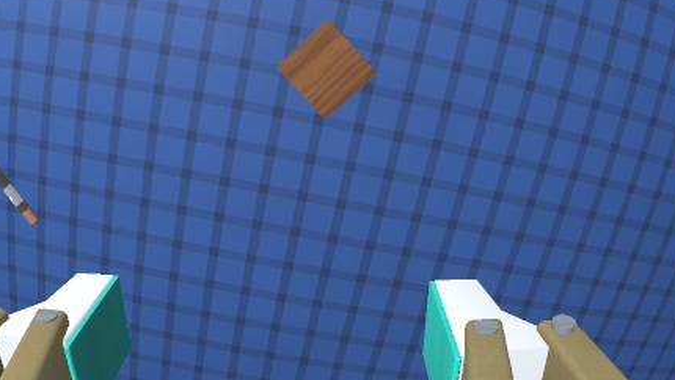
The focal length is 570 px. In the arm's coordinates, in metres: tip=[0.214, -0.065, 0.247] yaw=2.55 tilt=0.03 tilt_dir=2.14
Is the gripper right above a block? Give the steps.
Block: pixel (327, 69)
Where the gripper would land: (300, 87)
Gap right in the picture ≈ 0.019 m
Gap up in the picture ≈ 0.019 m
Picture right, in the arm's axes = (cos(yaw), sin(yaw)) = (cos(2.55), sin(2.55)) = (-0.830, 0.558)
Picture up, in the arm's axes = (-sin(yaw), cos(yaw)) = (-0.558, -0.830)
Move = gap right × picture right + gap up × picture up = 0.019 × (-0.830, 0.558) + 0.019 × (-0.558, -0.830) = (-0.026, -0.005) m
Goal = tip + move = (0.214, -0.065) + (-0.026, -0.005) = (0.188, -0.070) m
Length of the move = √((-0.026)² + (-0.005)²) = 0.026 m
Lined up (within 0.02 m)? 0.026 ≥ 0.02, so no
